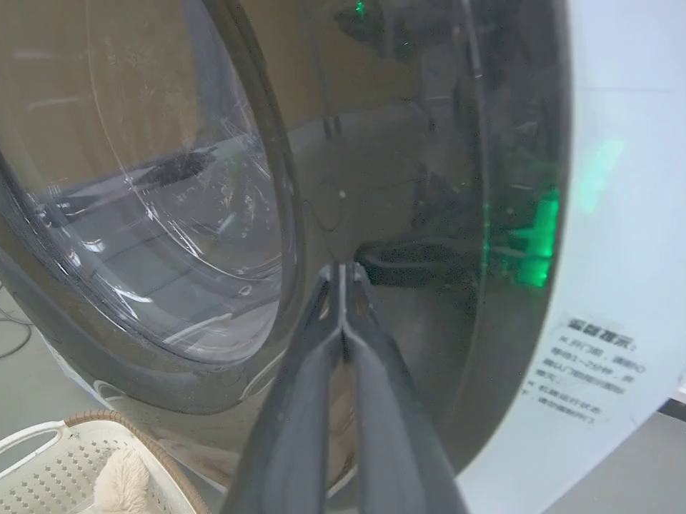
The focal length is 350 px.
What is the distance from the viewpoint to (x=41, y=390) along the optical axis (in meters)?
0.57

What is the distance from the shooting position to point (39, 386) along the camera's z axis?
0.58 meters

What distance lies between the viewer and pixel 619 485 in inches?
22.65

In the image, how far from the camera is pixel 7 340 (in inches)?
25.27

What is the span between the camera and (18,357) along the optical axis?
615 millimetres

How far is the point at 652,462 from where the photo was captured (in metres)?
0.61

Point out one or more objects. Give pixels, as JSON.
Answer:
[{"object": "door", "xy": [381, 179]}]
